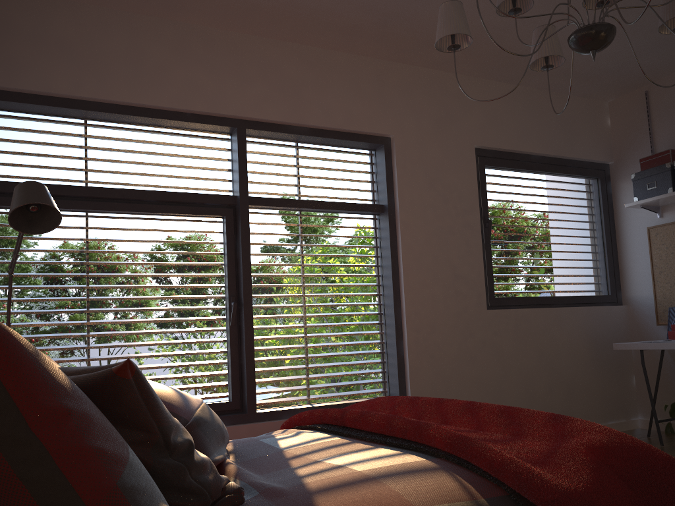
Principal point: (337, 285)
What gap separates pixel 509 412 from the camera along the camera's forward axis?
1935mm

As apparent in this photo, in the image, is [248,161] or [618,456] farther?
[248,161]

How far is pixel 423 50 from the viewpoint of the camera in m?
4.15

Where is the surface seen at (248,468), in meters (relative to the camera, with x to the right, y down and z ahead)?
(-0.28, 0.58, 1.84)

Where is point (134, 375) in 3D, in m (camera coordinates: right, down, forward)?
(-0.39, 0.17, 1.12)

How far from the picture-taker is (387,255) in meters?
4.21

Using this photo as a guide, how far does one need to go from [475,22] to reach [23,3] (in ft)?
8.89

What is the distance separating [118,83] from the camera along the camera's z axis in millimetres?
3420

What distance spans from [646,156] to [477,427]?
12.3ft

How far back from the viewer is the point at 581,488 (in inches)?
52.3

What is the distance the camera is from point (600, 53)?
4.34 metres

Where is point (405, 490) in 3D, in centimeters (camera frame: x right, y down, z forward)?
(16, 49, 138)

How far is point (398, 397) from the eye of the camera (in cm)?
255

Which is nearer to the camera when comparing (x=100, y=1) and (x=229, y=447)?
(x=229, y=447)

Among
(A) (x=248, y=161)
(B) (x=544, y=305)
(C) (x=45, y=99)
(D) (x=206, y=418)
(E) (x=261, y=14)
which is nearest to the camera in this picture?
(D) (x=206, y=418)

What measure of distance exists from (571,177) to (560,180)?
14 centimetres

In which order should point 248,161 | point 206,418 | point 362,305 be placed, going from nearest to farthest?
1. point 206,418
2. point 248,161
3. point 362,305

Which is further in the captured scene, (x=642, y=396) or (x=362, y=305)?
(x=642, y=396)

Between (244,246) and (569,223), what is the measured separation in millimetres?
2920

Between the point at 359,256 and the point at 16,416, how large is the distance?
3493 millimetres

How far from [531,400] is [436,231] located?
1526 millimetres

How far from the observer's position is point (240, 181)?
3.74 metres

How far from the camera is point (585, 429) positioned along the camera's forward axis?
1.65 meters
